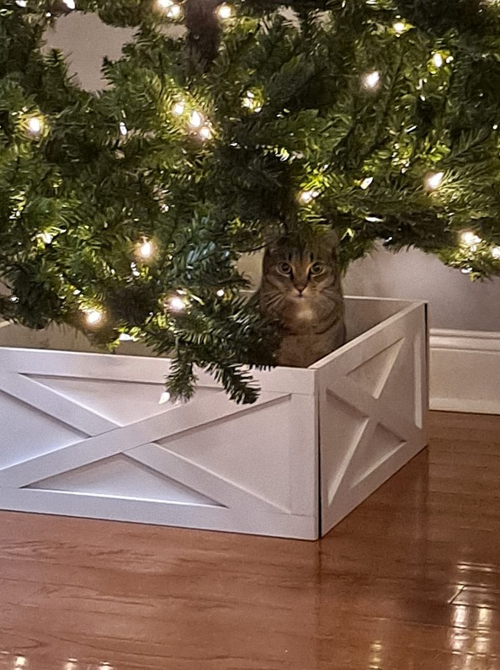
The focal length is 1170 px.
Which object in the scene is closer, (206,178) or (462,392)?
(206,178)

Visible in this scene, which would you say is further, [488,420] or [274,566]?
[488,420]

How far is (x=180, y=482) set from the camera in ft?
7.39

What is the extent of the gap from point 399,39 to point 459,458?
1.06 m

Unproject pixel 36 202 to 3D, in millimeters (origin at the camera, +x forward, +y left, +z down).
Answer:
(2018, 368, -228)

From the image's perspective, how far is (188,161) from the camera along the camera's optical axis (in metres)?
2.01

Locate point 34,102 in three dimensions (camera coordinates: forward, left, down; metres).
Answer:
(1.99, 0.37, -0.40)

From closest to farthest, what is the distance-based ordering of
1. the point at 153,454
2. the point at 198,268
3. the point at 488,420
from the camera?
the point at 198,268 < the point at 153,454 < the point at 488,420

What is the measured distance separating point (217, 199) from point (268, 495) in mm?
604

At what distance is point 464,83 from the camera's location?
1.94 m

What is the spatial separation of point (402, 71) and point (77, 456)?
989 millimetres

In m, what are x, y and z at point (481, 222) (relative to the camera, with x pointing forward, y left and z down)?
(2.14, -0.43, -0.21)

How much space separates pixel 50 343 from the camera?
105 inches

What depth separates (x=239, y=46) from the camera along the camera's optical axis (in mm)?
1988

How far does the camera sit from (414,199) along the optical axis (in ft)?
6.40

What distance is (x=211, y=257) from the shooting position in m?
1.82

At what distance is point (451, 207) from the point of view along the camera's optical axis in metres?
2.03

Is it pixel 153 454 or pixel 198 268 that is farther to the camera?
pixel 153 454

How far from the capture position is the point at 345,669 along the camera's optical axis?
1.69m

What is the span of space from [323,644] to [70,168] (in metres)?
0.92

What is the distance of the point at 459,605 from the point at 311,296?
70 cm

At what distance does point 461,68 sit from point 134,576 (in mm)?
1025

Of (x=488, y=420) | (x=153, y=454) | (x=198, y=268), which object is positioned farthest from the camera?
(x=488, y=420)
